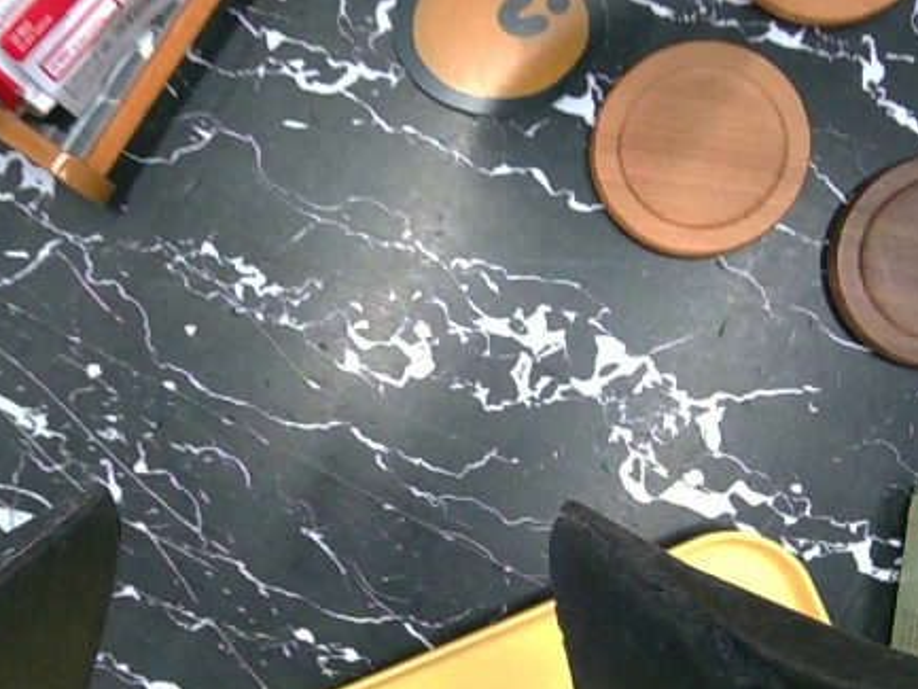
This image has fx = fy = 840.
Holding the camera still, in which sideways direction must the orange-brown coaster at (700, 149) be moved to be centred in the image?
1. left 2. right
1.
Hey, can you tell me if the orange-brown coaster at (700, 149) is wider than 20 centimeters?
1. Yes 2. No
2.
